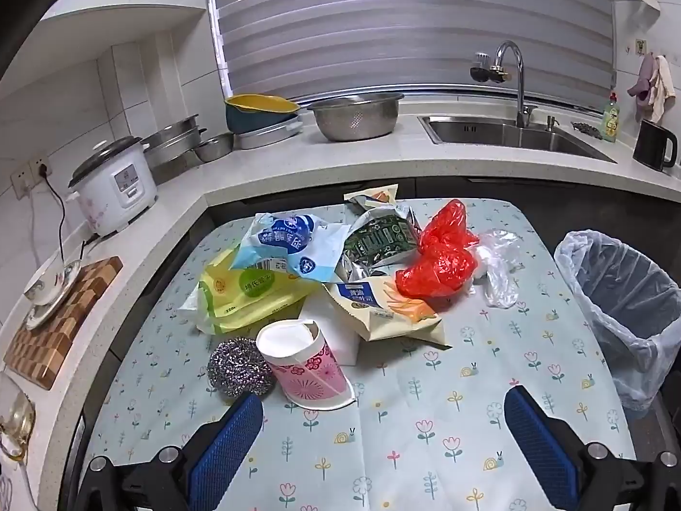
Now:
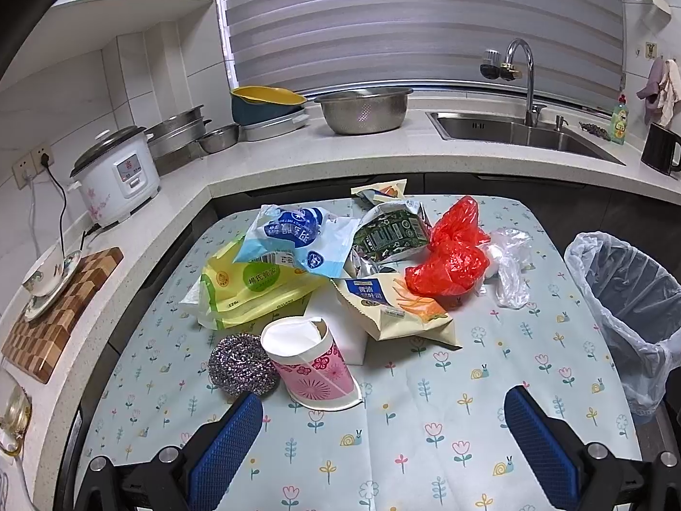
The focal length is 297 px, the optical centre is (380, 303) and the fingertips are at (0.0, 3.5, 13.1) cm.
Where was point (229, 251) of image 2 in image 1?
[225, 259]
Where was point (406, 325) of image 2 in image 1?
[395, 326]
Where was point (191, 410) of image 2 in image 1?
[191, 412]
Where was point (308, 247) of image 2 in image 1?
[301, 253]
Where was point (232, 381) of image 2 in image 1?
[230, 383]
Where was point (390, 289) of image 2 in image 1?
[380, 292]
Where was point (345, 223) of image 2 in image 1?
[336, 229]
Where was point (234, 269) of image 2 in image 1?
[231, 275]
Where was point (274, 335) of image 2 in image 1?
[269, 338]
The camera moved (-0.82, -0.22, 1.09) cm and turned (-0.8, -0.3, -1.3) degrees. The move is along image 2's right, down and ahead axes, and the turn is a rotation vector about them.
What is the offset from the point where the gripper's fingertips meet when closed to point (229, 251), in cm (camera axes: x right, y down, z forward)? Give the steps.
In image 1: (225, 259)
Lens distortion: too large to triangulate
Estimated depth ≈ 28.5 cm
Right of the camera ≈ -16.2 cm
Down from the camera ≈ -5.5 cm
From the fingertips = (right, down, depth) - fingertips = (-16.2, -5.5, 28.5) - (0.0, 3.5, 13.1) = (-16.2, -9.0, 15.4) cm
Between the fingers? no
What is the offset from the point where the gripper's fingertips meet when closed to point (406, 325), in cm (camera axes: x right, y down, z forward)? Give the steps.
In image 1: (395, 326)
Lens distortion: small
With the camera's turn undone = (395, 326) rotated by (0.8, 0.3, 1.3) degrees = (396, 322)
Shift in x = 396 - 406 = -10 px
Pixels from centre = 396 - 380 = 16 px
Depth = (focal length × move right - pixels from centre × move ahead) / shift = (297 × (-0.82) - 16 × 1.09) / (-10) = (-243.54 - 17.44) / (-10) = -260.98 / (-10) = 26.1 cm
Right of the camera = (x - centre x) × depth / focal length = (406 - 380) × 26.1 / 297 = 2.3 cm
Down from the camera = (y - centre y) × depth / focal length = (325 - 303) × 26.1 / 297 = 1.9 cm
From the fingertips = (right, down, depth) - fingertips = (2.3, 1.9, 26.1) - (0.0, 3.5, 13.1) = (2.3, -1.6, 13.0) cm
Between the fingers? no
